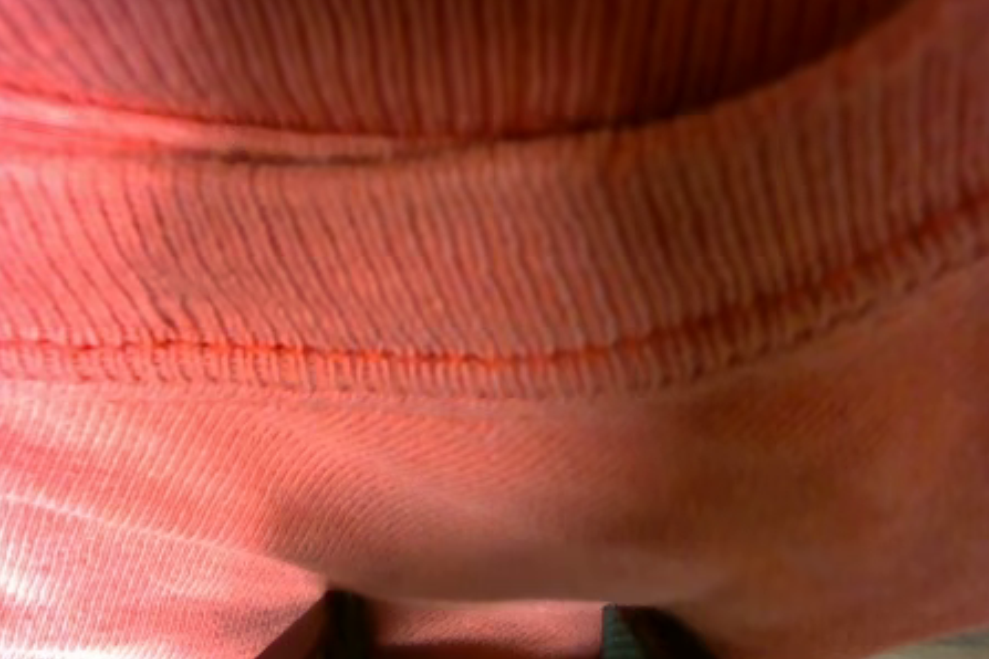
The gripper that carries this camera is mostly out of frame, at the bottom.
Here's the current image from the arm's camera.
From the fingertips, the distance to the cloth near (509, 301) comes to 52 millimeters.
